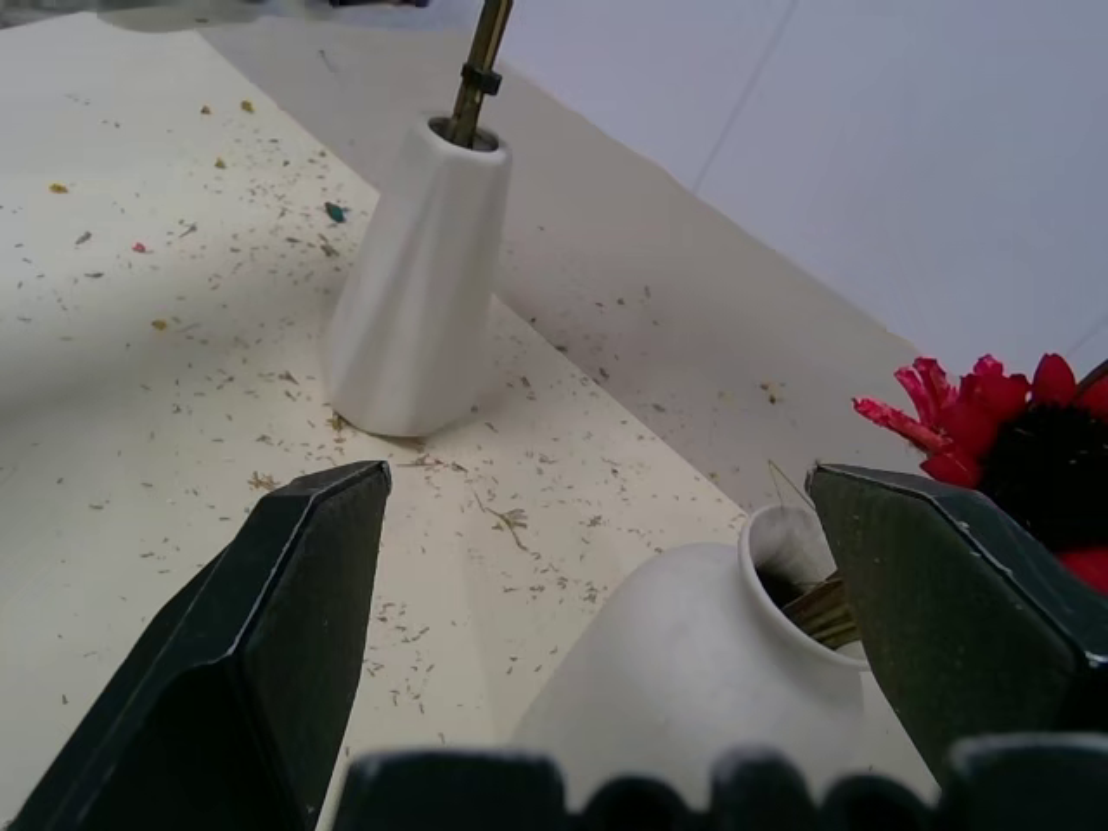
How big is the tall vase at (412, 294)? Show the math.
Physical size ≈ 14.1 cm
Opposite edges: (392, 435), (438, 119)
Apparent size = √((438 − 392)² + (435 − 119)²) = 319 px
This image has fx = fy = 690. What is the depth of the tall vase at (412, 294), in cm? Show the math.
Distance from the camera = focal length × physical size / apparent size = 690 × 14.1 / 319 = 30.5 cm
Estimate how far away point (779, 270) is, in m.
0.692
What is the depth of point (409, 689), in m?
0.247
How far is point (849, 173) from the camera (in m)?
0.661
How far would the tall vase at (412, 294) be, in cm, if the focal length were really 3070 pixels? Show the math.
Distance from the camera = focal length × physical size / apparent size = 3070 × 14.1 / 319 = 135.7 cm
